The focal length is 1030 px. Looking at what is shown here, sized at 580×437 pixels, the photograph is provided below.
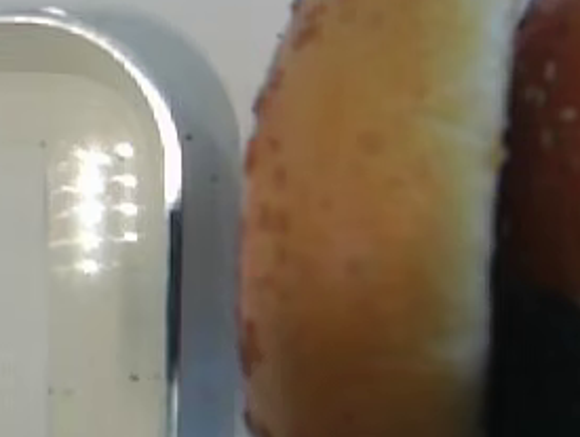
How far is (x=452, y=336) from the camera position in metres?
0.101

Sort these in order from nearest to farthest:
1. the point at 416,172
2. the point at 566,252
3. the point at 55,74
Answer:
the point at 416,172 < the point at 566,252 < the point at 55,74

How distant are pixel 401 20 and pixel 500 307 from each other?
34mm

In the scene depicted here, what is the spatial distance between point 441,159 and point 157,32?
0.388 ft

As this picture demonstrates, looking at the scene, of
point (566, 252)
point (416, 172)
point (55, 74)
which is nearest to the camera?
point (416, 172)

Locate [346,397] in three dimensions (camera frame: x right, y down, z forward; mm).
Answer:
(6, 18, 105)

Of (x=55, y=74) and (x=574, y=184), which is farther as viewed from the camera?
(x=55, y=74)

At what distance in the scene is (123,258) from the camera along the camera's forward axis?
0.684 feet

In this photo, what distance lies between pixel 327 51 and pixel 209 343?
10.9 centimetres

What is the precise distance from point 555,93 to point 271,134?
0.121ft

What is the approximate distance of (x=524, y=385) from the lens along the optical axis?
113mm

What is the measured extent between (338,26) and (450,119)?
0.75 inches

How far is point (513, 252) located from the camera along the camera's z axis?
129mm

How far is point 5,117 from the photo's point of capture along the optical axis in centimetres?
20.7

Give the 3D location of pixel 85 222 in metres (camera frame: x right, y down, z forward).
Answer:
(-0.042, 0.001, 0.208)

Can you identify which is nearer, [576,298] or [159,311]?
[576,298]

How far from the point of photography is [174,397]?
19.7cm

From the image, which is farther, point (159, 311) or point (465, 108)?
point (159, 311)

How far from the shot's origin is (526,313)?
4.43 inches

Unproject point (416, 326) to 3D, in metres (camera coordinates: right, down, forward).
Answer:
(0.012, 0.010, 0.101)

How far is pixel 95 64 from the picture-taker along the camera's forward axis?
197 millimetres

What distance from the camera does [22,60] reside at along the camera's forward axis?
0.202 meters
